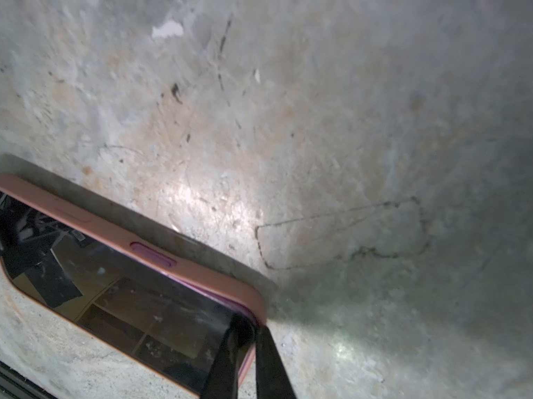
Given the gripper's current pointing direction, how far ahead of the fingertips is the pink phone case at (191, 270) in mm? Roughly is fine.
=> 14mm
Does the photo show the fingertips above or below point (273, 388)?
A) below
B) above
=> B) above
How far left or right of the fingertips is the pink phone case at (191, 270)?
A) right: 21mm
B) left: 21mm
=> B) left: 21mm
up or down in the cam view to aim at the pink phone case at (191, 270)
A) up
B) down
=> A) up
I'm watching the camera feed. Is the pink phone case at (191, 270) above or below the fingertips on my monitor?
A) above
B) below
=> A) above
